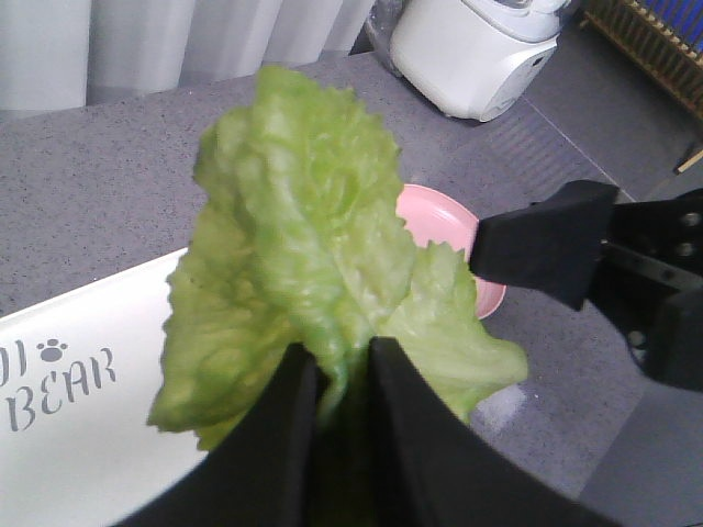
**Question:** Please compare pixel <590, 257> and pixel <644, 134> and say which is nearer to the camera. Reply in plain English.
**Answer:** Pretty sure it's pixel <590, 257>.

**Question:** Guess how far pixel <521, 230> is from the lens. (in centimeters) Reply in plain English.
**Answer:** Looks like 20.6 centimeters.

**Question:** How far is pixel <160, 191> beyond pixel <592, 272> as seen from the camera? (in centimeters) Reply in plain English.
**Answer:** The gap is 33.8 centimeters.

**Question:** Say the depth of pixel <593, 373>. (in centimeters) Reply in plain English.
**Answer:** It's about 66.3 centimeters away.

**Question:** Pixel <253, 500> — depth? (in centimeters) Reply in plain English.
**Answer:** Roughly 6.4 centimeters from the viewpoint.

